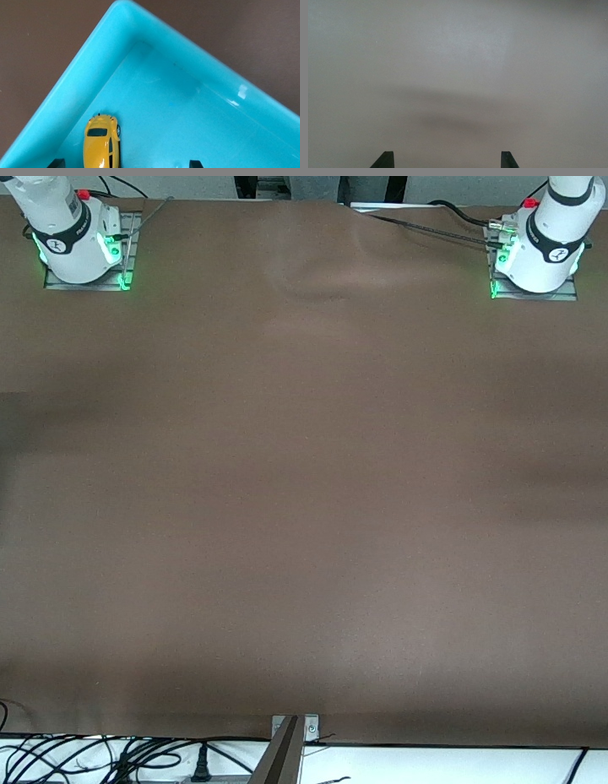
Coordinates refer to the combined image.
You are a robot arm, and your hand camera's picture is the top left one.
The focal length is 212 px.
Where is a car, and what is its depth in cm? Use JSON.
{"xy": [102, 153], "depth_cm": 26.5}
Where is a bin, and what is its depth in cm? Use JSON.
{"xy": [49, 115], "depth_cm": 23.1}
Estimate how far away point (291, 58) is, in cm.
26.9
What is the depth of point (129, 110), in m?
0.300
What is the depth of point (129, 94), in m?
0.301
